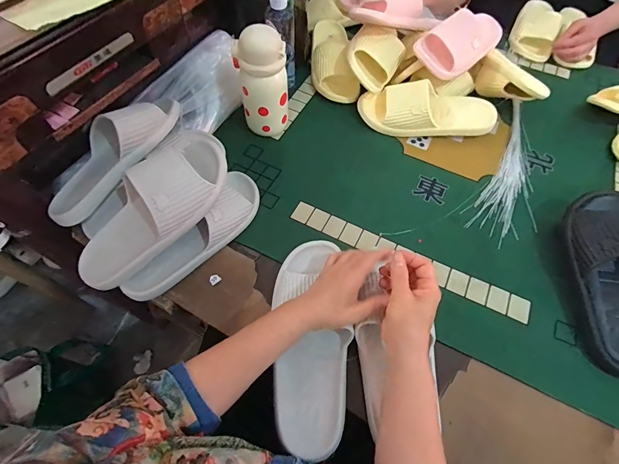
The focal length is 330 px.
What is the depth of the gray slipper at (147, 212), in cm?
45.6
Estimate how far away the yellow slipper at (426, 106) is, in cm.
66.4
